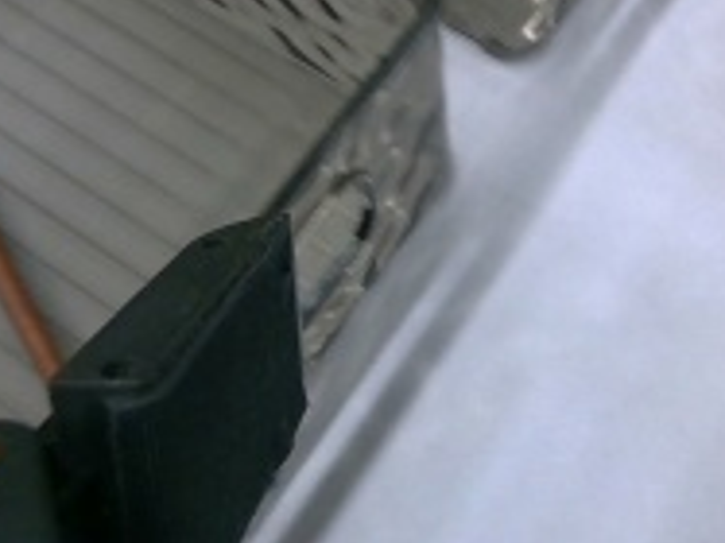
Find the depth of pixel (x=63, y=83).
Pixel (x=63, y=83) sits about 0.242 m away.

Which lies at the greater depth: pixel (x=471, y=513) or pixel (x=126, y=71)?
Pixel (x=126, y=71), I'd say.

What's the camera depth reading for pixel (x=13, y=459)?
It's about 0.070 m away.

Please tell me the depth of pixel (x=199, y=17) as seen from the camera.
Looks like 0.243 m.

